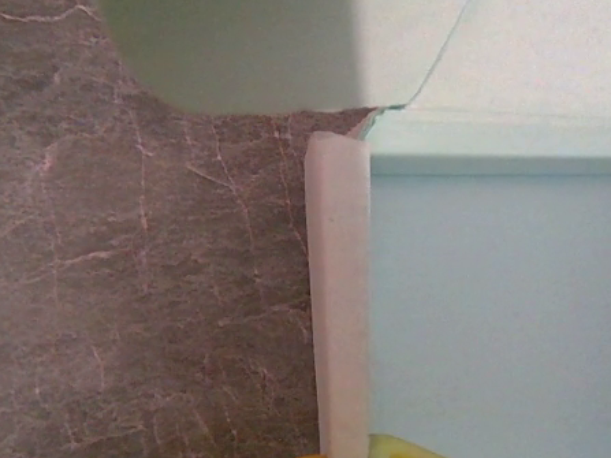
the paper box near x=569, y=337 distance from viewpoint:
11.8 cm
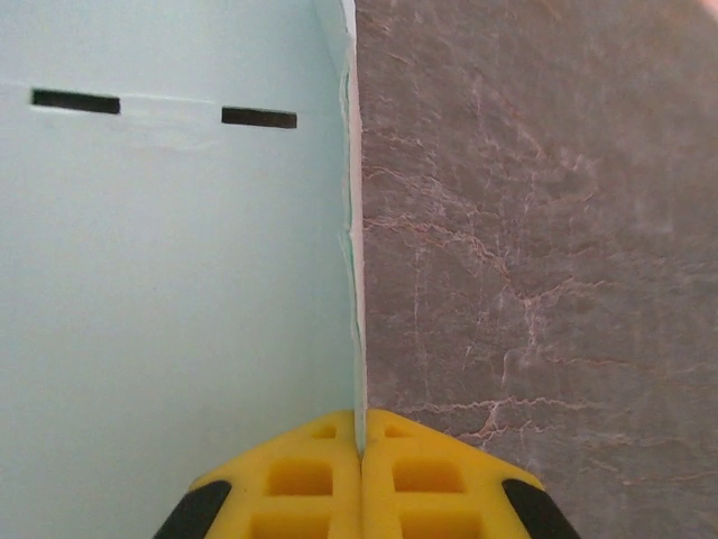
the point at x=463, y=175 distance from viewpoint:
17.6 cm
